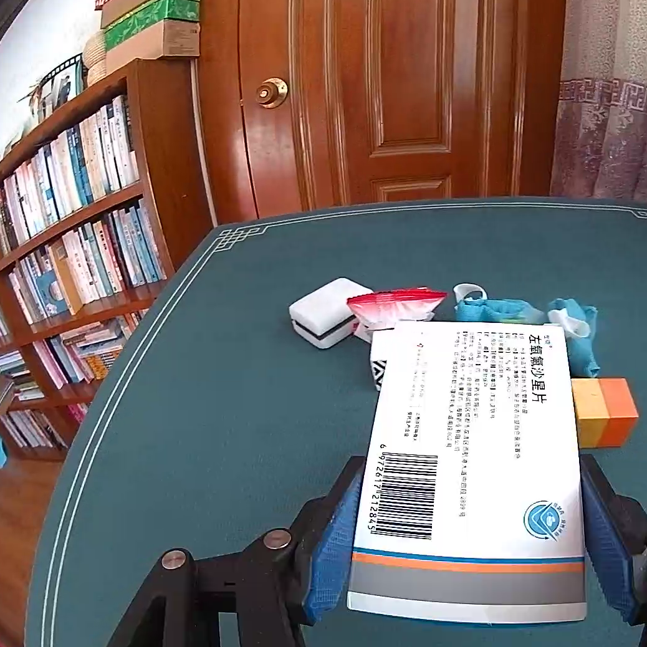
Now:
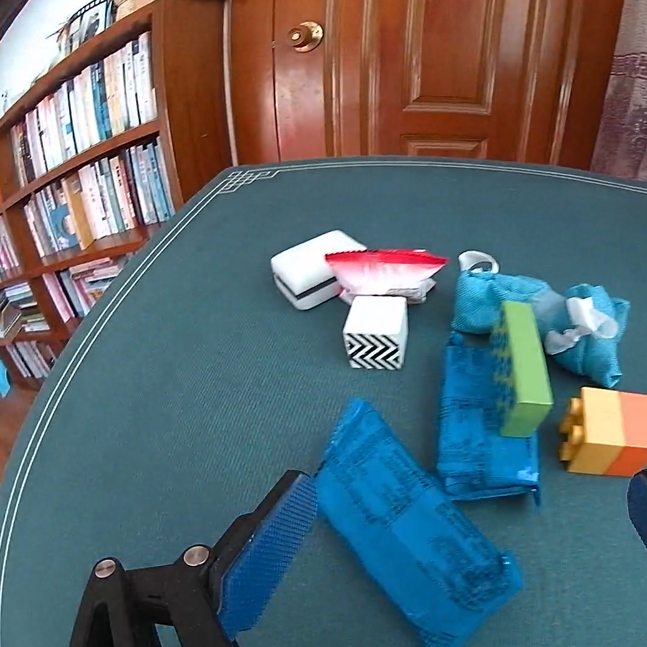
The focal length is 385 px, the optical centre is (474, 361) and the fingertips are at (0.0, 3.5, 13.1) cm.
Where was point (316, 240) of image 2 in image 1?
[327, 288]
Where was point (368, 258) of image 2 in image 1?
[382, 298]
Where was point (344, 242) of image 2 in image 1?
[352, 287]
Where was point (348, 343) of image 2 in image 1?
[374, 369]
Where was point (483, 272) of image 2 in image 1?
[475, 299]
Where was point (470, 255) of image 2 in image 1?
[462, 286]
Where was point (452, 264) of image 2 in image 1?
[449, 296]
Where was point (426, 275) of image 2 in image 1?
[430, 308]
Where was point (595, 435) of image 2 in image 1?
[585, 413]
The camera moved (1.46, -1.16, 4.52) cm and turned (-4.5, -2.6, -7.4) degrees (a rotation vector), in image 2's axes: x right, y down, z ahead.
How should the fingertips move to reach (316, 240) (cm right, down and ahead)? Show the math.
In image 1: (327, 288)
Lens distortion: too large to triangulate
Depth by eye ≈ 25.5 cm
Right of the camera ≈ -11.5 cm
Down from the camera ≈ -8.8 cm
From the fingertips = (right, down, depth) - fingertips = (-11.5, -8.8, 25.5) - (0.0, 3.5, 13.1) = (-11.5, -12.3, 12.4) cm
Between the fingers? no
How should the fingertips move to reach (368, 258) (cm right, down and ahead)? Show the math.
In image 1: (382, 298)
Lens distortion: small
Corrected for the turn = (382, 298) rotated by (4.5, 2.6, 7.4) degrees = (410, 257)
Parallax in x = 410 - 368 = 42 px
Pixels from centre = 410 - 474 = -64 px
Depth = (focal length * move right - pixels from centre * move ahead) / parallax = (385 * 1.46 - (-64) * 4.52) / 42 = (562.1 - (-289.28)) / 42 = 851.38 / 42 = 20.3 cm
Right of the camera ≈ -5.9 cm
Down from the camera ≈ -5.7 cm
From the fingertips = (right, down, depth) - fingertips = (-5.9, -5.7, 20.3) - (0.0, 3.5, 13.1) = (-5.9, -9.2, 7.2) cm
Between the fingers? no
